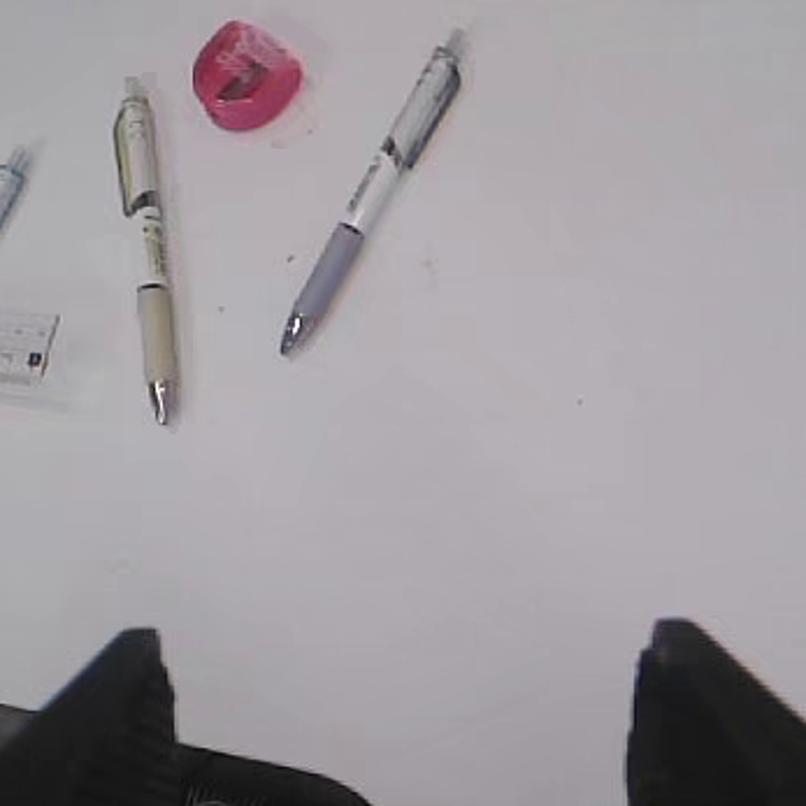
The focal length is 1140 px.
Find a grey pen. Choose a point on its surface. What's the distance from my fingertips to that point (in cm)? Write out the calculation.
Where the fingertips would meet: at (395, 657), depth ≈ 12.1 cm
Grey pen: at (440, 80), depth ≈ 45.0 cm
Ahead = object depth − fingertip depth = 45.0 − 12.1 = 32.9 cm
Right of the fingertips ≈ 1.4 cm
Down from the fingertips ≈ -15.9 cm
Total distance = √(ahead² + right² + down²) = √(32.9² + 1.4² + (-15.9)²) = 36.6 cm
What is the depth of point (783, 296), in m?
0.417
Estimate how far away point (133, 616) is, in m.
0.422
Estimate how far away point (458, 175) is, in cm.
44.8
